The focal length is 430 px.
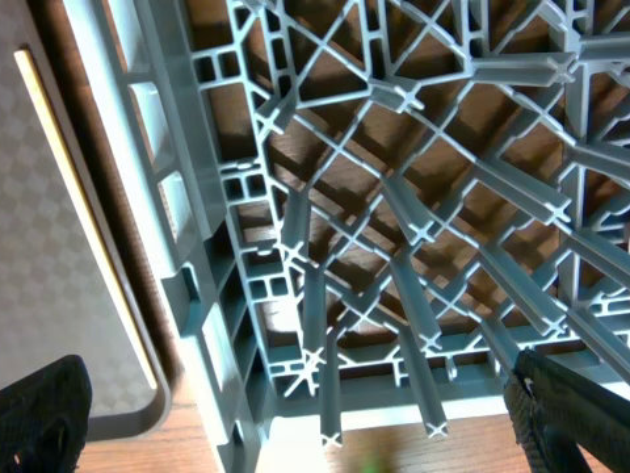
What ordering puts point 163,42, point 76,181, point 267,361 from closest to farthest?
point 163,42 < point 76,181 < point 267,361

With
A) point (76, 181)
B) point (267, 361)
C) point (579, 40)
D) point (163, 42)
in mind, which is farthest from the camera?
point (267, 361)

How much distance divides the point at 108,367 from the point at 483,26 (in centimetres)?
32.8

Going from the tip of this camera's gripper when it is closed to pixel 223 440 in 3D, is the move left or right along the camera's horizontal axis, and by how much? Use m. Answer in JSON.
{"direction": "left", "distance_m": 0.040}

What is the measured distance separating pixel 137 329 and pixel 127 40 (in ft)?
0.667

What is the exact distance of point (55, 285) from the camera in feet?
0.937

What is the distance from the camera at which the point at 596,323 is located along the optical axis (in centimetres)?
26.1

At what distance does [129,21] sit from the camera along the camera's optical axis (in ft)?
0.539

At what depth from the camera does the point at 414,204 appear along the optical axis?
7.69 inches

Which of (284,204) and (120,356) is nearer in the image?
(284,204)

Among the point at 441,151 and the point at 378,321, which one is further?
the point at 378,321

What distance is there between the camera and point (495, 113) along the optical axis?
0.808 ft

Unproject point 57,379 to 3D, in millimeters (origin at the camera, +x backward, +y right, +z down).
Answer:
(-85, -54, 30)

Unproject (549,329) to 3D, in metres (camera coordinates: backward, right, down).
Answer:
(-0.190, 0.102, 0.040)

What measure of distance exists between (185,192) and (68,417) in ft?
0.406

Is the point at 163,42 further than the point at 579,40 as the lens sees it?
No

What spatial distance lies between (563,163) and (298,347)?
200 millimetres

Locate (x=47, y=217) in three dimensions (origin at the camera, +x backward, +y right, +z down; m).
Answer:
(-0.267, -0.174, -0.012)

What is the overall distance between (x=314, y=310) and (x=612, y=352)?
165 mm

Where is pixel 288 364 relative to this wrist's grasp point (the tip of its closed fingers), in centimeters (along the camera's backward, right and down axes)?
(-20.0, -1.3, 5.4)

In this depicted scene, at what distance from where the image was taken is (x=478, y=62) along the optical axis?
0.714 ft

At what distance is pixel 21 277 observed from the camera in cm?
28.4

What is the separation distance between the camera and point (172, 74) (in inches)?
7.77

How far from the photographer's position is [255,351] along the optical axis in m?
0.288

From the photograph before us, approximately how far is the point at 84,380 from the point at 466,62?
0.219 m

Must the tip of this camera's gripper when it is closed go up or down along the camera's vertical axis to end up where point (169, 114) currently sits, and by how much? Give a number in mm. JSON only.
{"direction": "up", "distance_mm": 90}

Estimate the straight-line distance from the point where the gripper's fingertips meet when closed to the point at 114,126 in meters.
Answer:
0.117
